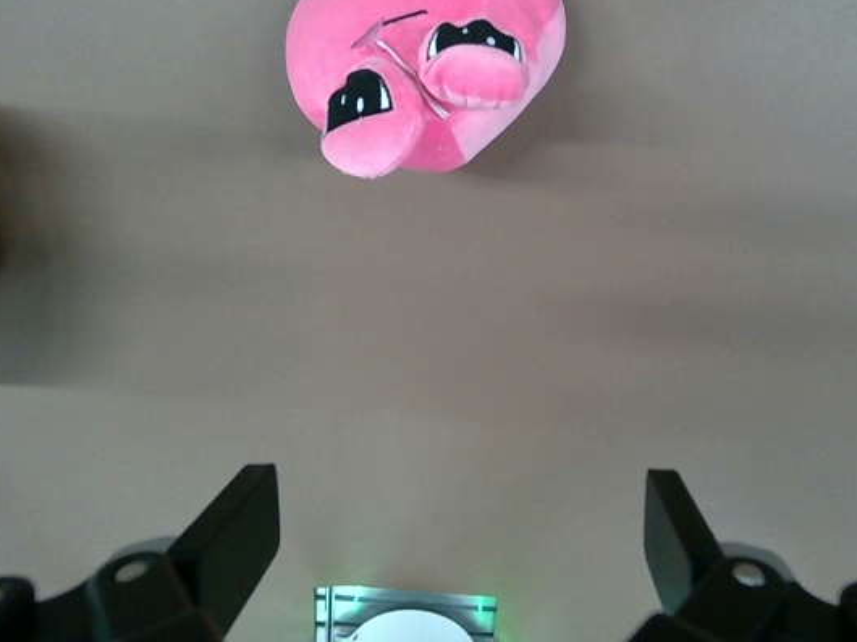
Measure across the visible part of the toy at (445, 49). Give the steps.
True size ≈ 18.0 cm
Opposite edges: (286, 64), (563, 38)
Size in pixels = sqrt((563 - 286)^2 + (64 - 38)^2) = 278 px
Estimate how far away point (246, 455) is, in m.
0.61
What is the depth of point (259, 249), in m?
0.54
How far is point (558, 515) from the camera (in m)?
0.64
